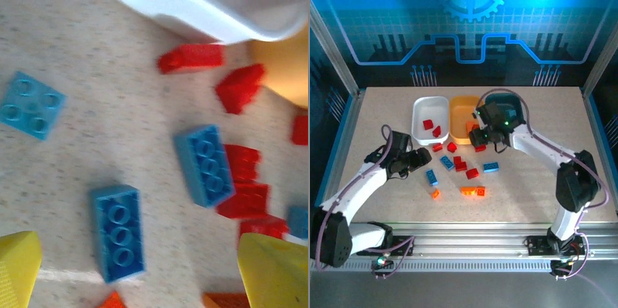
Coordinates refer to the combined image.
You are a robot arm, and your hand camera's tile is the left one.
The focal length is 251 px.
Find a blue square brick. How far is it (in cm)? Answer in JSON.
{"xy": [30, 113], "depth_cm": 14.6}
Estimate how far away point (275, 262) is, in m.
0.07
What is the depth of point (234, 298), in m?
0.25
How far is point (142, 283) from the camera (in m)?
0.21
